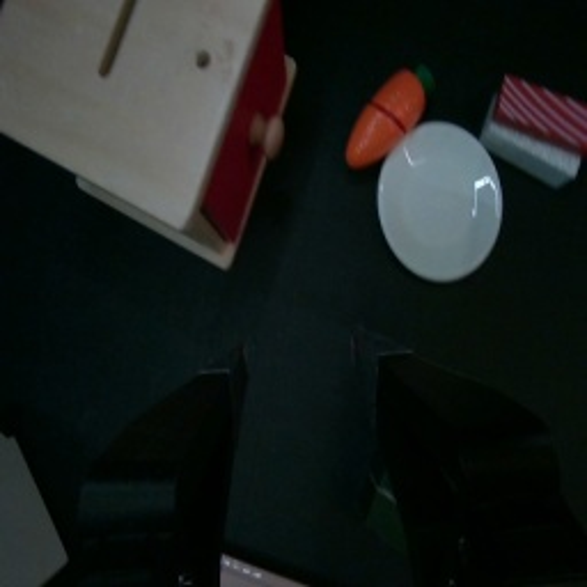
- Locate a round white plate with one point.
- 443,200
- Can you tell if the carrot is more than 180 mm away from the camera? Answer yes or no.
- Yes
